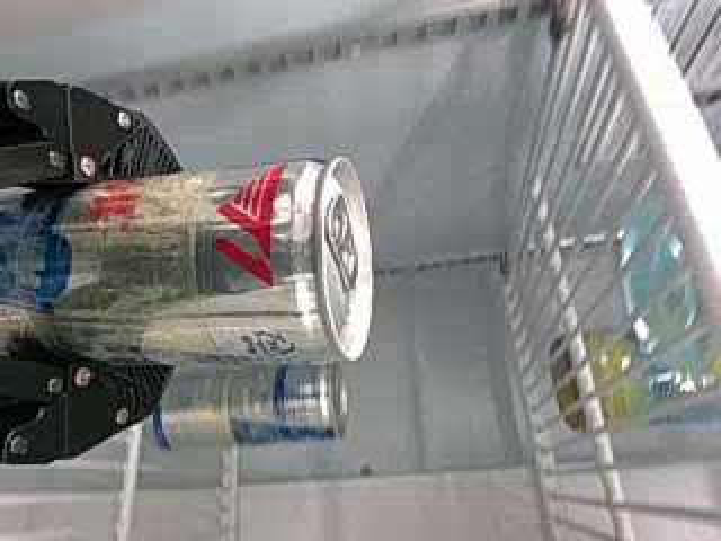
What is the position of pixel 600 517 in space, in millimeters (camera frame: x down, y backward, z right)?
(196, -395, 190)

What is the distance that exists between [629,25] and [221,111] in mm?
203

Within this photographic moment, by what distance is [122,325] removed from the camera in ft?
0.405

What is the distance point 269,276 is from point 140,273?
0.111 ft

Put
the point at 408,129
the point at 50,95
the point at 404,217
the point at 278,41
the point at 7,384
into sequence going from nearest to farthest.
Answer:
1. the point at 7,384
2. the point at 50,95
3. the point at 278,41
4. the point at 408,129
5. the point at 404,217

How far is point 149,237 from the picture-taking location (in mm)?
120

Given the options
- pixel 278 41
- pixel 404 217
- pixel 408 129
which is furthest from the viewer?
pixel 404 217

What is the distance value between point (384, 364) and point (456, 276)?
11.6 cm

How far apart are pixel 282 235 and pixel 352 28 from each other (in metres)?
0.162

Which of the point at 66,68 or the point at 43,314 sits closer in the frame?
the point at 43,314

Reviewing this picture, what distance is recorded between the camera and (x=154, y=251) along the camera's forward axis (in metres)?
0.119

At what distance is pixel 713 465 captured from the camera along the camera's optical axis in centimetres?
39.9

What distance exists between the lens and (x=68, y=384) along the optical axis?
12.4 cm

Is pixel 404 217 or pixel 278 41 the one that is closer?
pixel 278 41

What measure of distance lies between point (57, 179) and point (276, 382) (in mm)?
216

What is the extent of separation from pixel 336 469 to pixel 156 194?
1.317ft

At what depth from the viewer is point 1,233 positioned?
129 millimetres

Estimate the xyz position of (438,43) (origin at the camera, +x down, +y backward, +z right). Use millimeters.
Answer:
(-113, -245, 39)

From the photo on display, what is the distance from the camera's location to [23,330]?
129mm

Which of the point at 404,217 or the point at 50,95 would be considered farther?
the point at 404,217

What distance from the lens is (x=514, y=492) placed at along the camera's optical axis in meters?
0.416

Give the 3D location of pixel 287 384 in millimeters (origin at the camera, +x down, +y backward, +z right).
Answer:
(74, -315, -48)

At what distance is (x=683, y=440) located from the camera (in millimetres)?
424
